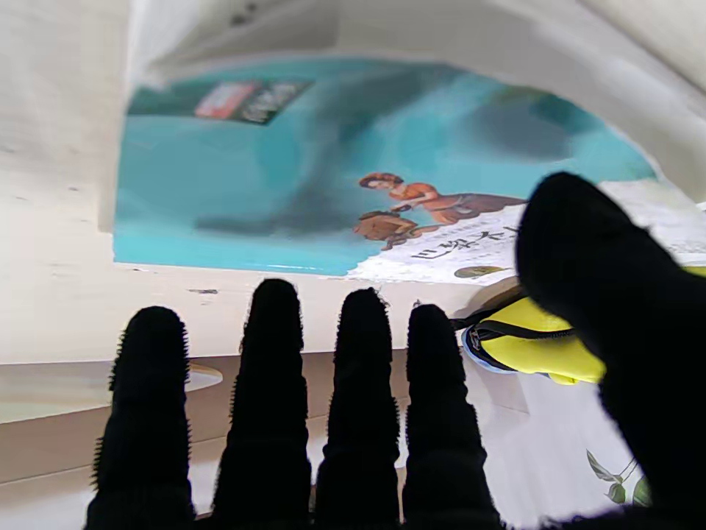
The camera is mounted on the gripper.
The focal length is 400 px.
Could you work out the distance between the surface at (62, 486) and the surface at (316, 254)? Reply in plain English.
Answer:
roughly 45.2cm
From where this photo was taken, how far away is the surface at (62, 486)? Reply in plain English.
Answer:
Looks like 44.5cm.
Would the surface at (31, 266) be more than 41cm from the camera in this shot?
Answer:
no
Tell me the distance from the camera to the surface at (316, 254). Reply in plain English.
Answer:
Roughly 20.9cm from the viewpoint.
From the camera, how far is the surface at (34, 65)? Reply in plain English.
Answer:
Approximately 8.9cm.
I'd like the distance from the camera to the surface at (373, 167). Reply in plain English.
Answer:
Estimated at 13.1cm.
